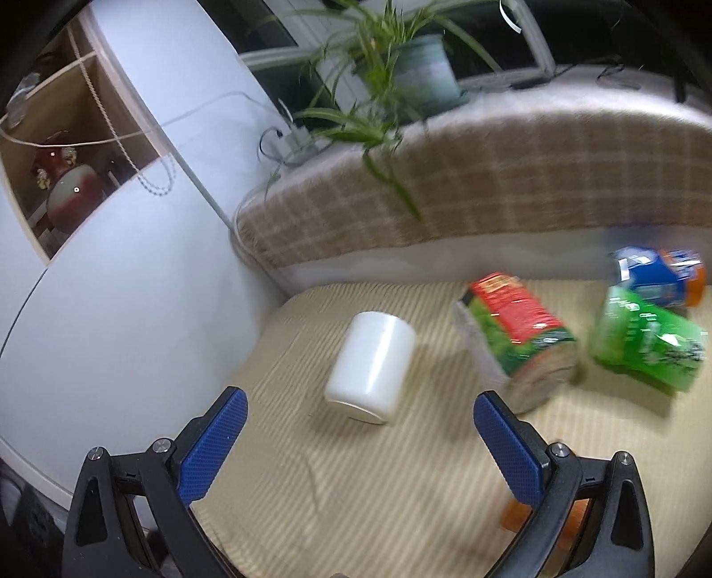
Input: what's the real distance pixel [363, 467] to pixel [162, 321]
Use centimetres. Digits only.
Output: 40.1
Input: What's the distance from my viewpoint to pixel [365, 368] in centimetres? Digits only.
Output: 25.0
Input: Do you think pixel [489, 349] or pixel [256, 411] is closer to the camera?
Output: pixel [489, 349]
